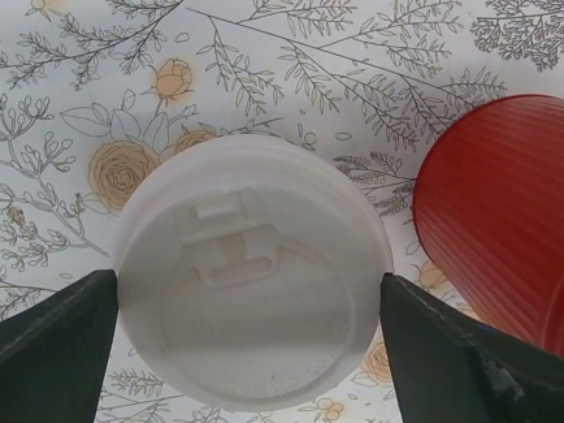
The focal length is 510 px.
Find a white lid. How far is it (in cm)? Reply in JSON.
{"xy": [254, 254], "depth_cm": 14.3}
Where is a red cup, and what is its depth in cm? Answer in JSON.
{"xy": [547, 195], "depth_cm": 15.9}
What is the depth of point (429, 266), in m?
0.281
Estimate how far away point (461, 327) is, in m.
0.100
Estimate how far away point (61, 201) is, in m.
0.271
